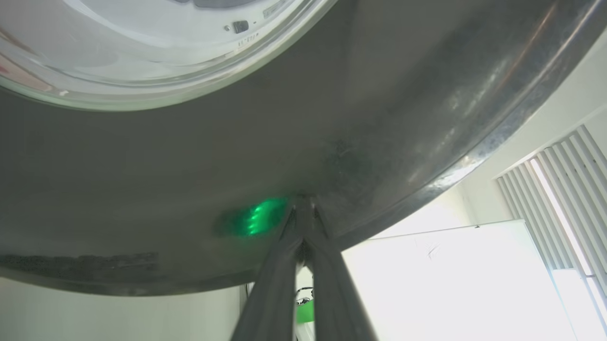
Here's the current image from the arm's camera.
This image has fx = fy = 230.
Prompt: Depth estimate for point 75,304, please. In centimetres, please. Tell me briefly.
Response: From the lens, point 75,304 is about 49 centimetres away.

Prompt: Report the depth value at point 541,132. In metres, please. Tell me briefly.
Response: Point 541,132 is at a depth of 1.71 metres.

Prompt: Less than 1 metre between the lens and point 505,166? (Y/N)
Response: N.

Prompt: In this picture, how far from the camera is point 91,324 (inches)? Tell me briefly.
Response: Measured from the camera, point 91,324 is 20 inches away.

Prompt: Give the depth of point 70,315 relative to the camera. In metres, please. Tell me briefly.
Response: From the viewpoint of this photo, point 70,315 is 0.48 metres away.

